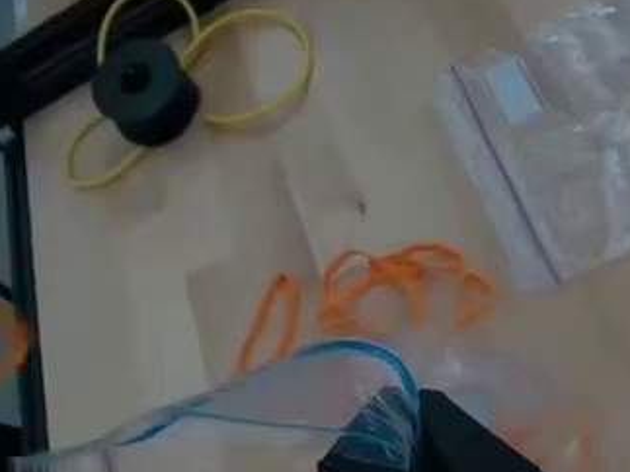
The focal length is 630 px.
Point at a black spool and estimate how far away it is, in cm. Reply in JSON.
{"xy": [147, 94], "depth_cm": 43.9}
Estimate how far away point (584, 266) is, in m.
0.323
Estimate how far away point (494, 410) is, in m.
0.312
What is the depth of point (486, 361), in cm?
32.3
